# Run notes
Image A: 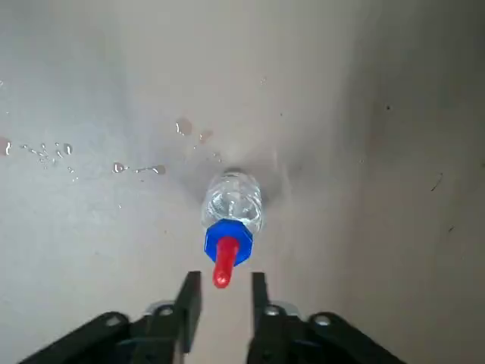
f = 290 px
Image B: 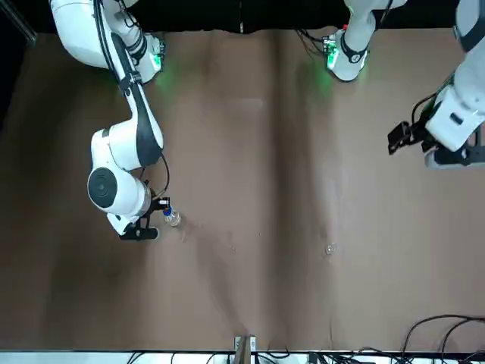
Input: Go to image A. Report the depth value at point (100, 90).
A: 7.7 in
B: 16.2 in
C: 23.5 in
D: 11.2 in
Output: D: 11.2 in
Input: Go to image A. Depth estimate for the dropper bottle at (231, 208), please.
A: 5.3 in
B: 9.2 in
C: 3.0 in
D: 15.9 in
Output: B: 9.2 in
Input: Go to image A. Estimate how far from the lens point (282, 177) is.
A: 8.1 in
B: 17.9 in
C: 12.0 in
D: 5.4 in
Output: C: 12.0 in
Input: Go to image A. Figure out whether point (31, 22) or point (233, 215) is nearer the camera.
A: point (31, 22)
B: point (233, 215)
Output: B: point (233, 215)
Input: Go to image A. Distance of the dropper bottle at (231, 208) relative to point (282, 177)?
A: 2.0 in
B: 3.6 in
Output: B: 3.6 in
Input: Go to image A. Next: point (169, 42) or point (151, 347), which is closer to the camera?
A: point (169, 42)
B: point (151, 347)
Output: B: point (151, 347)
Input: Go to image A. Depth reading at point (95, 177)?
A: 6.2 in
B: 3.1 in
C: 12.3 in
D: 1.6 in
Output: C: 12.3 in
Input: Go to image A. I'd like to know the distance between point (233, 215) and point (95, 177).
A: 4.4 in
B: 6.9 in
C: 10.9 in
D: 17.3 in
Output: B: 6.9 in
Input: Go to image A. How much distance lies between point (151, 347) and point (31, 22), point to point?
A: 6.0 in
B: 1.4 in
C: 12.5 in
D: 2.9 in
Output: C: 12.5 in
